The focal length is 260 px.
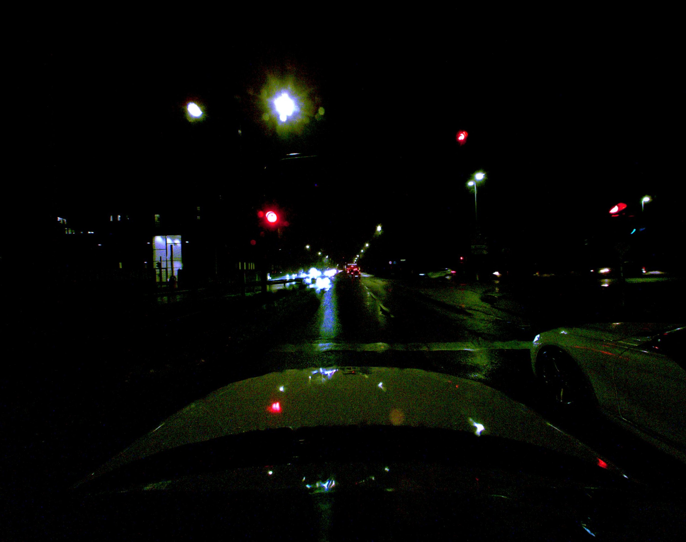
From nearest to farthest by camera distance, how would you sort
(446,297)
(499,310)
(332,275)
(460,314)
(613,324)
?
(613,324)
(460,314)
(499,310)
(446,297)
(332,275)

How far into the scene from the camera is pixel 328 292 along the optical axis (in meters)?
17.2

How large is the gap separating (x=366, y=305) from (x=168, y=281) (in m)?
34.1

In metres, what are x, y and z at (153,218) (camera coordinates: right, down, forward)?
(-32.31, -8.30, 42.67)

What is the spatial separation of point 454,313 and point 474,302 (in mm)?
3445

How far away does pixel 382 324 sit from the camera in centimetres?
721

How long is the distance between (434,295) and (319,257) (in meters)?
29.8

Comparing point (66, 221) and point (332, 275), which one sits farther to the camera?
point (332, 275)

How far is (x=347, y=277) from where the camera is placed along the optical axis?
4236 cm

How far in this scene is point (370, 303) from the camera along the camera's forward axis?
38.4 ft

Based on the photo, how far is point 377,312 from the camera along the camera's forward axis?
915 centimetres

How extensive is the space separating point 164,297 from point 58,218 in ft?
30.8

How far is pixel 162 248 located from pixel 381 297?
26.4m

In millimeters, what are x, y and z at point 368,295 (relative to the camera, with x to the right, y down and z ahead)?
(1220, 1527, 15161)

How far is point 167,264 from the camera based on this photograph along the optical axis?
28249 mm

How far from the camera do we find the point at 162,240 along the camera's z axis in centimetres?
2803

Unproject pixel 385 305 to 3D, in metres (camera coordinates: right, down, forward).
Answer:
(1.63, 1.53, 11.00)

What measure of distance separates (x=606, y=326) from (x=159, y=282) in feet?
109

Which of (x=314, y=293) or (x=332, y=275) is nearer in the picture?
(x=314, y=293)

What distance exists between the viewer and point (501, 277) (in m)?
27.6

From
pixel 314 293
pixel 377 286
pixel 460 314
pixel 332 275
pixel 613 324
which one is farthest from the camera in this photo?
pixel 332 275

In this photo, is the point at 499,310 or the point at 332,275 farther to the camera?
the point at 332,275

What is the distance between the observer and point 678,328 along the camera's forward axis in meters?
1.93
